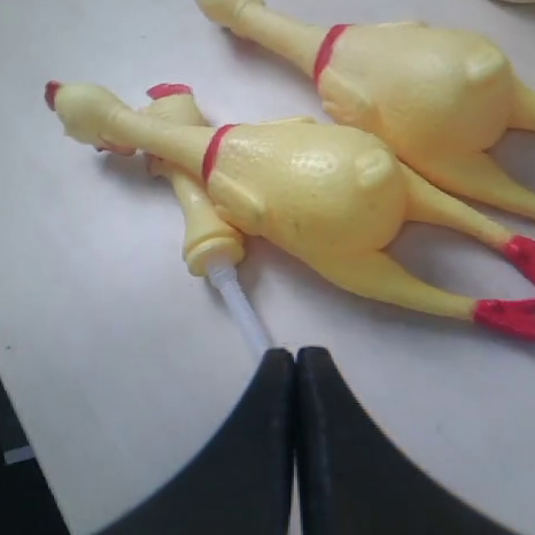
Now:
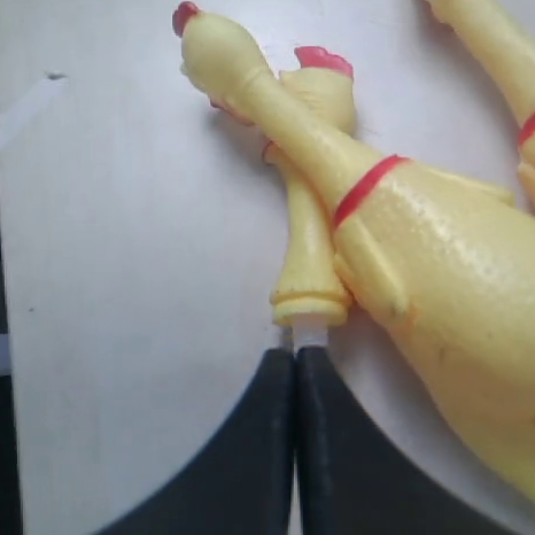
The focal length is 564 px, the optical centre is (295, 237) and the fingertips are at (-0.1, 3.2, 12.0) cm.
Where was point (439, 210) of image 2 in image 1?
[262, 141]
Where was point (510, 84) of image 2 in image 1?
[296, 54]
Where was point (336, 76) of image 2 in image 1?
[179, 96]
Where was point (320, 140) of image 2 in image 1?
[173, 133]
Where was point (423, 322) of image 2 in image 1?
[278, 212]
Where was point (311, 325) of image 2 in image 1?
[218, 262]
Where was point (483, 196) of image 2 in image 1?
[291, 124]
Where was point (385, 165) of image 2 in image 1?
[222, 131]
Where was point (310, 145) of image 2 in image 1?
[168, 139]
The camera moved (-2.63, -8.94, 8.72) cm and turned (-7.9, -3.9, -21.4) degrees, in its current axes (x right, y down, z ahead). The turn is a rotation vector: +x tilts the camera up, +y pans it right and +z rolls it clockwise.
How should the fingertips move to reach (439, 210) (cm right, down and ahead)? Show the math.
In image 1: (262, 141)
Lens distortion: small
With the camera's turn undone = (262, 141) rotated by (7.9, 3.9, 21.4) degrees = (352, 62)
Parallax in y = 62 - 210 = -148 px
Pixels from centre = 62 - 237 = -175 px
Depth = (focal length * move down - pixels from centre * move ahead) / parallax = (564 * (-8.94) - (-175) * 8.72) / (-148) = (-5042.16 - (-1526)) / (-148) = -3516.16 / (-148) = 23.8 cm
Right of the camera = (x - centre x) * depth / focal length = (439 - 295) * 23.8 / 564 = 6.1 cm
Down from the camera = (y - centre y) * depth / focal length = (210 - 237) * 23.8 / 564 = -1.1 cm
From the fingertips = (right, down, depth) - fingertips = (6.1, -1.1, 23.8) - (-0.1, 3.2, 12.0) = (6.2, -4.3, 11.8) cm
Is that point where the fingertips would close? no
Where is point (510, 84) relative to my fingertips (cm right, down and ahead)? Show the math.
In image 1: (296, 54)
Lens distortion: small
With the camera's turn undone = (296, 54) rotated by (7.9, 3.9, 21.4) degrees = (421, -15)
Parallax in y = -15 - 84 = -99 px
Pixels from centre = -15 - 237 = -252 px
Depth = (focal length * move down - pixels from centre * move ahead) / parallax = (564 * (-8.94) - (-252) * 8.72) / (-99) = (-5042.16 - (-2197.44)) / (-99) = -2844.72 / (-99) = 28.7 cm
Right of the camera ≈ 10.8 cm
Down from the camera ≈ -7.7 cm
From the fingertips = (right, down, depth) - fingertips = (10.8, -7.7, 28.7) - (-0.1, 3.2, 12.0) = (10.9, -10.9, 16.7) cm
Is that point where the fingertips would close? no
